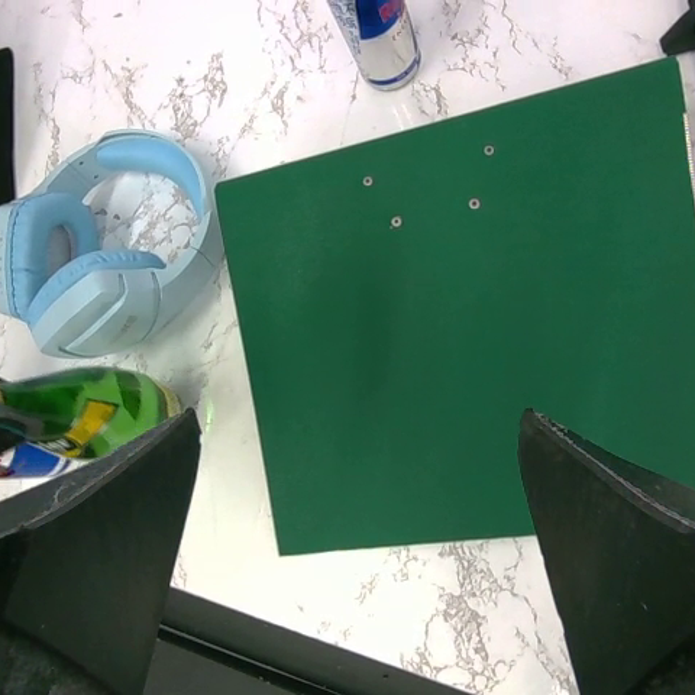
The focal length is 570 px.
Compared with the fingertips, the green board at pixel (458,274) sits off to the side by 6.6 cm to the right.
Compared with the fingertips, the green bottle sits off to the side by 16.8 cm to the left.
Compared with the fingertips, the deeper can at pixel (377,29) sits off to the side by 1.5 cm to the right.
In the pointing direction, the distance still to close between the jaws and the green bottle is 11.6 cm.
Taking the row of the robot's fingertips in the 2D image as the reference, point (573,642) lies below it.
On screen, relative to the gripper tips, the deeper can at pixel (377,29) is higher.
